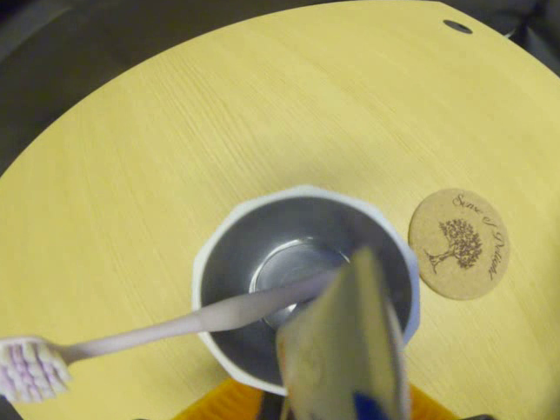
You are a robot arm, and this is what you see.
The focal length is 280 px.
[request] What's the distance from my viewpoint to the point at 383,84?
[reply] 22.8 cm
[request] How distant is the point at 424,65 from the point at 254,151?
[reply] 22.2 cm
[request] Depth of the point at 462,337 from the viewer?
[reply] 14.8 cm
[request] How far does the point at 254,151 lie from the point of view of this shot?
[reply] 21.2 cm
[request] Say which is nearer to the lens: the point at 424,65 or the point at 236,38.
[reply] the point at 424,65
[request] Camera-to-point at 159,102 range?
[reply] 25.2 cm
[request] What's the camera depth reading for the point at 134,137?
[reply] 23.8 cm
